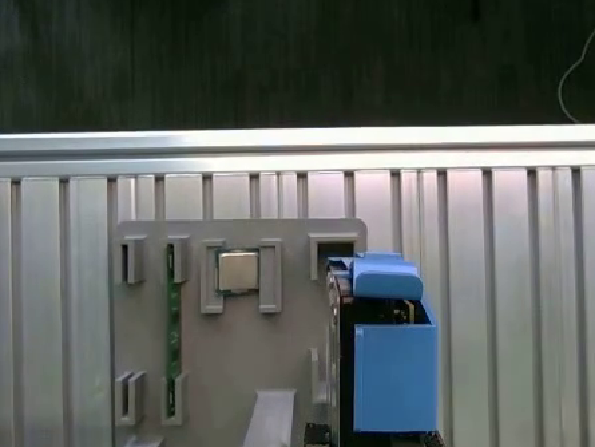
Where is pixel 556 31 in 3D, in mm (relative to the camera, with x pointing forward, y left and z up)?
(1239, -635, 471)

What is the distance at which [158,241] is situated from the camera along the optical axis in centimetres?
44.0

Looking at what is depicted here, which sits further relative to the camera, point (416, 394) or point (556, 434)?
point (556, 434)

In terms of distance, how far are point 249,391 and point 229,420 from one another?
29 mm

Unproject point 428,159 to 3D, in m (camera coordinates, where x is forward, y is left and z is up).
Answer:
(0.444, -0.112, 0.054)

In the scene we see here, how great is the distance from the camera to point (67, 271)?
45.1 centimetres

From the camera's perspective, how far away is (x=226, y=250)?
43.1 centimetres

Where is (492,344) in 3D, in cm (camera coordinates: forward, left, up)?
(44.0, -16.7, -10.3)

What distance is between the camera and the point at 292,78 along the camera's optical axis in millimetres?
1257

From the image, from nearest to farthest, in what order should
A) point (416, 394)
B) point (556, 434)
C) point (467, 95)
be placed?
point (416, 394), point (556, 434), point (467, 95)

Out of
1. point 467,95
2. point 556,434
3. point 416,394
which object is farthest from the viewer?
point 467,95

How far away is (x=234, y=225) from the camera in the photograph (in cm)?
43.9

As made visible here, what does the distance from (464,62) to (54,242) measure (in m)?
1.076

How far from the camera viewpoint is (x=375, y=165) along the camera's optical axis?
44.5cm

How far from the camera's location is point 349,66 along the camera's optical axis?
125.3 centimetres

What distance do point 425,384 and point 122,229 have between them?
0.363m

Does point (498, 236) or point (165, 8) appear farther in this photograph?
point (165, 8)

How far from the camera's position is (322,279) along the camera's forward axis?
43.8 cm

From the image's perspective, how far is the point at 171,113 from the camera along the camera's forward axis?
4.166 feet

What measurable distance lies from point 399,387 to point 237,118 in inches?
46.72

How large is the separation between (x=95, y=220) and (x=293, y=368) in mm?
204

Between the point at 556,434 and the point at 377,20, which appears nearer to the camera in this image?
the point at 556,434
